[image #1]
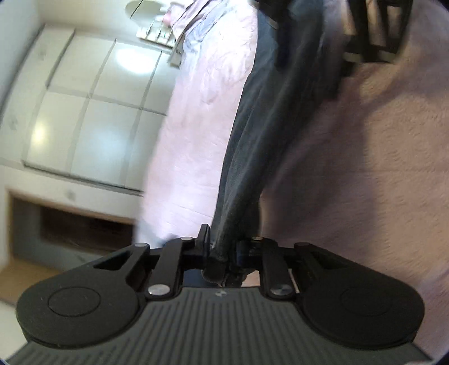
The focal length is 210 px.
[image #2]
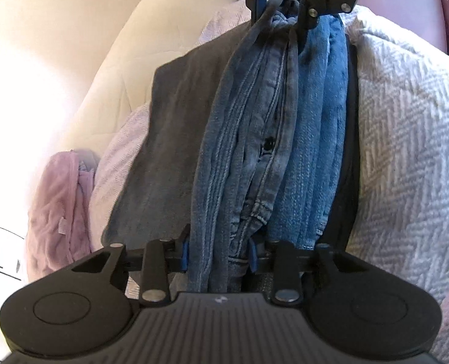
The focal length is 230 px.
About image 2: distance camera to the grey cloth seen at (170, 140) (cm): 24
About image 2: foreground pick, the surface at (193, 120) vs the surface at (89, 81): surface at (193, 120)
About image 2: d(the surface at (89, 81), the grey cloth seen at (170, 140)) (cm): 57
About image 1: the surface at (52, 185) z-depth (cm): 184
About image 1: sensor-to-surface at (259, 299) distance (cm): 6
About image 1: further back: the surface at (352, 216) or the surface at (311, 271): surface at (352, 216)
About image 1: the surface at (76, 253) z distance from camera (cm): 272
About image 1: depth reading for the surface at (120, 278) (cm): 7
